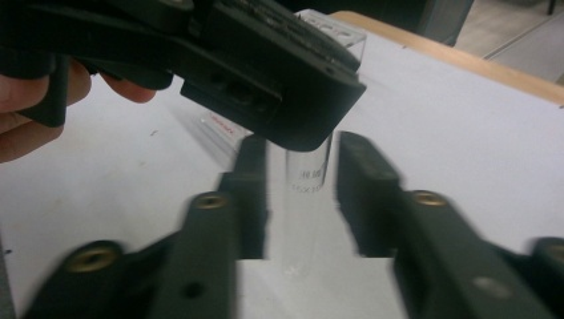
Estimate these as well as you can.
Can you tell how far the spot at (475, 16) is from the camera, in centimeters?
I'd say 239.3 cm.

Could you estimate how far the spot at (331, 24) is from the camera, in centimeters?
29.7 cm from the camera.

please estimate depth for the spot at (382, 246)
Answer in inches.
The depth is 3.0 in.

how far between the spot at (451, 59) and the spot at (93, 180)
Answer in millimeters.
roughly 491 mm

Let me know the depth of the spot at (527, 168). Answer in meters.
0.254 m, roughly.

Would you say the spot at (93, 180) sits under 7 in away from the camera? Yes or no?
No.

